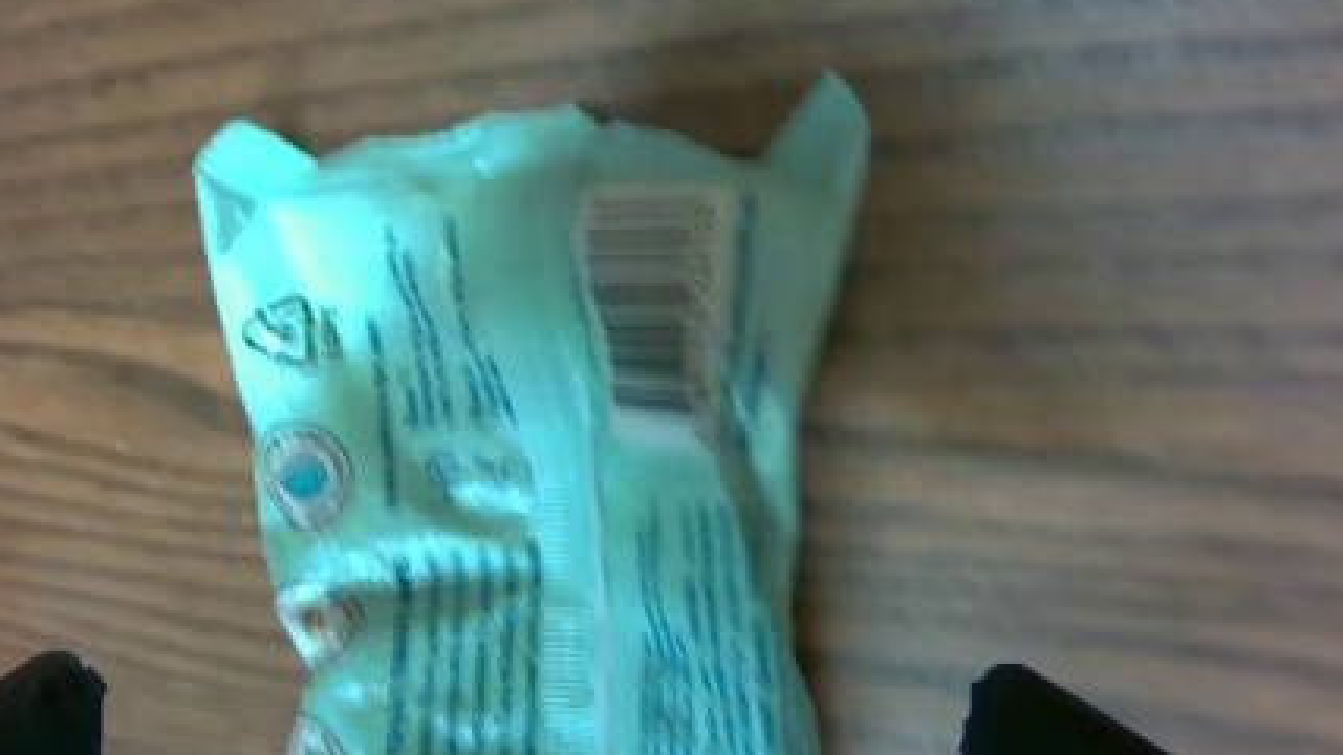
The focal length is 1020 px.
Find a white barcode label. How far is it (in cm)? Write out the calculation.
Position in the image: (649, 231)
Edge pixels: (652, 187), (652, 423)
Apparent size = 423 - 187 = 236 px
Physical size ≈ 2.6 cm
Distance = focal length * physical size / apparent size = 1020 * 2.6 / 236 = 11.2 cm
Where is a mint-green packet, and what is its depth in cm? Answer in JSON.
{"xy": [523, 290], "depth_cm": 11.3}
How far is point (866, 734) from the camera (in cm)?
13.5
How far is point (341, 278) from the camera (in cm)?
12.1
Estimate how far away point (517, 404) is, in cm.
11.6
